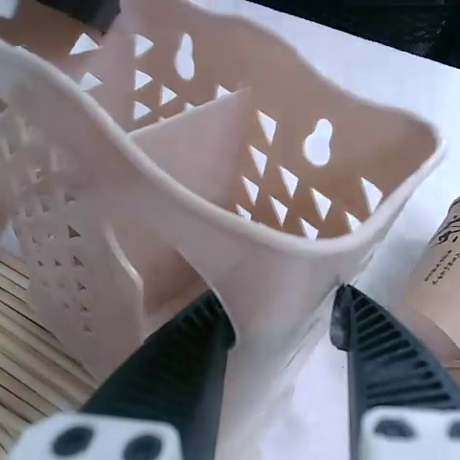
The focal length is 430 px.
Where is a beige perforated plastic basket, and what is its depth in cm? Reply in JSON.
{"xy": [259, 196], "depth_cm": 23.4}
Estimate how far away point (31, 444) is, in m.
0.071
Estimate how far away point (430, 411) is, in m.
0.080
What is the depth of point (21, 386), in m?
0.242
